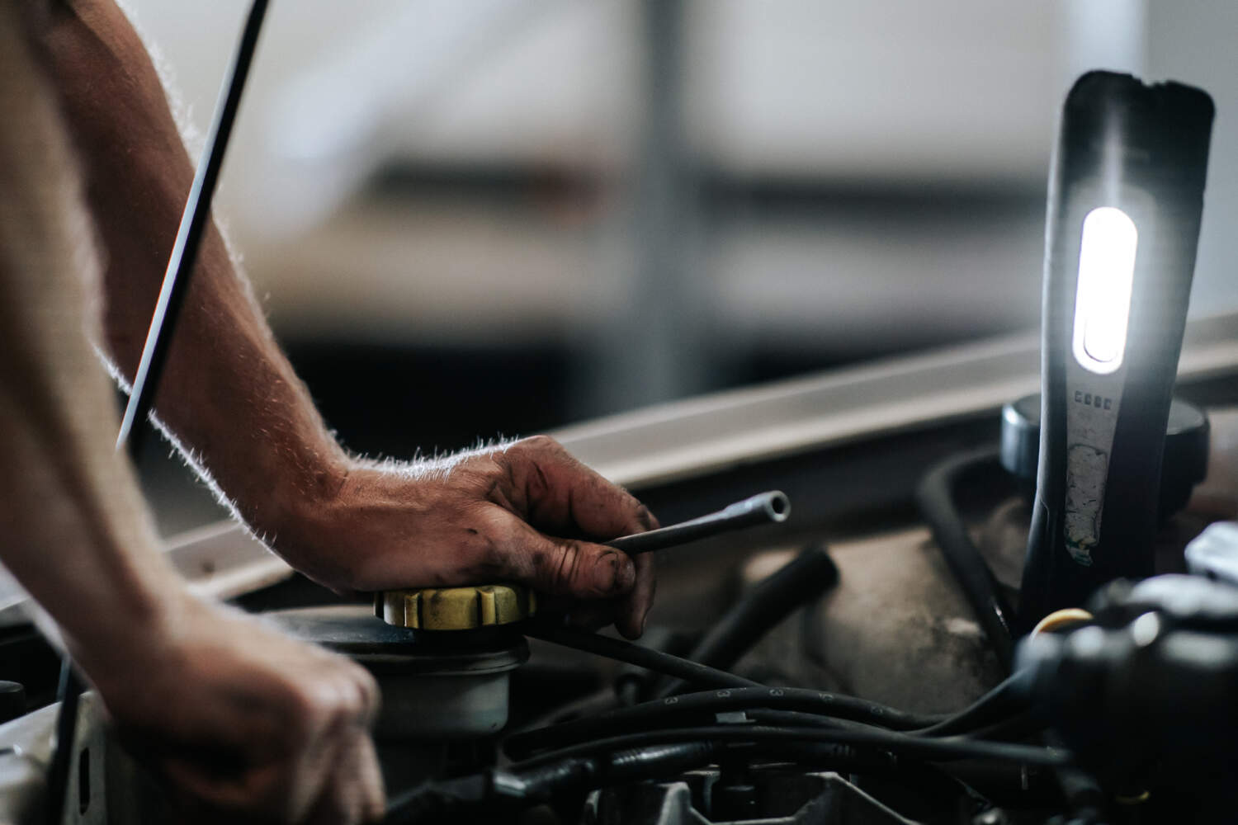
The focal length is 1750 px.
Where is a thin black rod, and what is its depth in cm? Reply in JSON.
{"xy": [710, 523], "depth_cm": 60.9}
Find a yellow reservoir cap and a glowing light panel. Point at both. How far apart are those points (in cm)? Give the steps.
Yellow reservoir cap: pixel (455, 606), depth ~ 61.8 cm
Glowing light panel: pixel (1104, 289), depth ~ 60.5 cm
Gap in the image plane ~ 25.1 cm
Depth gap = 61.8 - 60.5 = 1.3 cm
Straight-line distance = sqrt(gap in the image plane**2 + depth gap**2) = sqrt(25.1**2 + 1.3**2) = 25.1 cm
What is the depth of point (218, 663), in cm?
48.0
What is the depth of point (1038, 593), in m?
0.645
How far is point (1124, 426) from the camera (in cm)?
60.7
